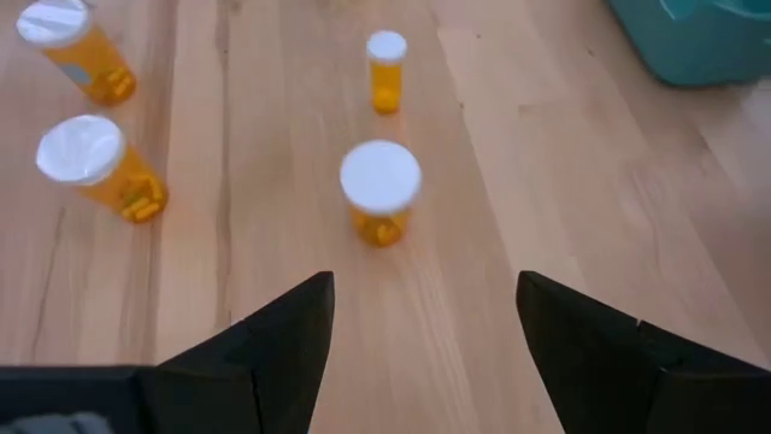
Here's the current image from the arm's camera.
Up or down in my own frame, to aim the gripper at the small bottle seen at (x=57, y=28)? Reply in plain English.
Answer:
To aim directly at the small bottle seen at (x=57, y=28), the end effector must shift, in its own frame, up.
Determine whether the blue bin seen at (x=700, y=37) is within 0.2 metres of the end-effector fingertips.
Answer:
No
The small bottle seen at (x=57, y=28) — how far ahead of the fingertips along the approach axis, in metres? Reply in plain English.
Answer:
To be level with the small bottle seen at (x=57, y=28), the gripper must still advance 0.195 metres.
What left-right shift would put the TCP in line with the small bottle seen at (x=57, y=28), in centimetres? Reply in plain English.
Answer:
The lateral shift required before the jaws line up with the small bottle seen at (x=57, y=28) is 23.5 centimetres left.
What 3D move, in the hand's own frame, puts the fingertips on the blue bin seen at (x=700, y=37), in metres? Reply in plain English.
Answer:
The fingertips will meet the blue bin seen at (x=700, y=37) after a gripper-frame move of 0.219 metres right, 0.080 metres up and 0.217 metres forward.
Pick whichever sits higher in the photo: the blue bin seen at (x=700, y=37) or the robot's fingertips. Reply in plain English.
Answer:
In the photo, the blue bin seen at (x=700, y=37) appears higher than the robot's fingertips.
